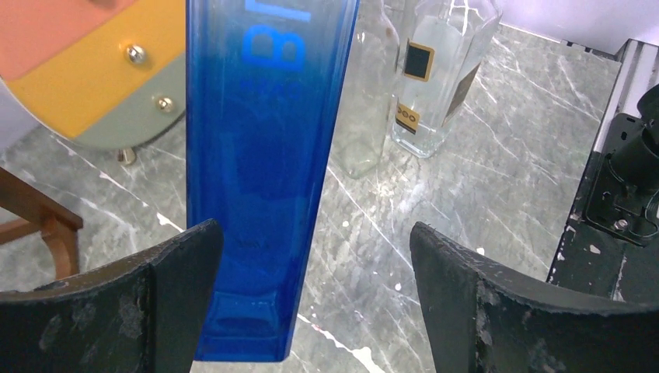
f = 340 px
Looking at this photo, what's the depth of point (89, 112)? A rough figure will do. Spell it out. Thirty-seven centimetres
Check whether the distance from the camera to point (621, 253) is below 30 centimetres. No
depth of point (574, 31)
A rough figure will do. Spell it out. Fifty-nine centimetres
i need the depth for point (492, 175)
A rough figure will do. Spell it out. Forty-four centimetres
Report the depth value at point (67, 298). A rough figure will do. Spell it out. Six centimetres
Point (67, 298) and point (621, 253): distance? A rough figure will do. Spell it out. Fifty centimetres
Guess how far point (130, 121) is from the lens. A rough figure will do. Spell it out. Forty-two centimetres
